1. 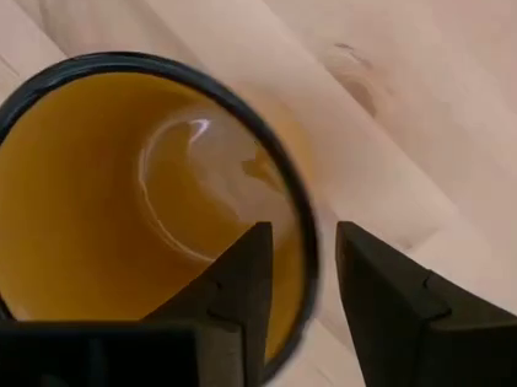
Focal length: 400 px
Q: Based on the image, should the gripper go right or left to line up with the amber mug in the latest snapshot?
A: Left
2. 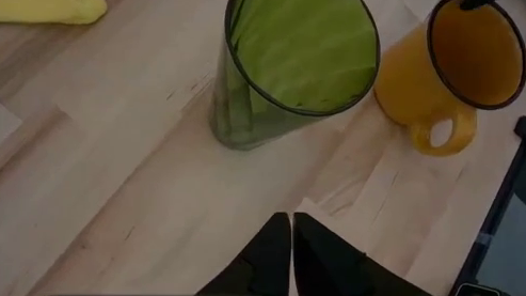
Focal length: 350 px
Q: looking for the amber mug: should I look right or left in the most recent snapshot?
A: Right
